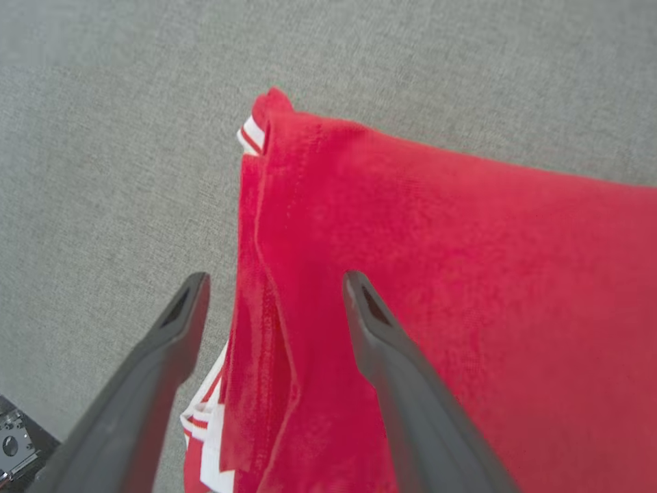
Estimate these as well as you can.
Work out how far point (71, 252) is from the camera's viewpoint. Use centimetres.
16.2 centimetres
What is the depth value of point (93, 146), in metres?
0.164 metres
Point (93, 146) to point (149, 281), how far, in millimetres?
81 millimetres
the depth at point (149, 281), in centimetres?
15.7 centimetres
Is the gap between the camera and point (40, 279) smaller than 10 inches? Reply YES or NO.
YES
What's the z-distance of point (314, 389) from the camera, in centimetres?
13.4 centimetres
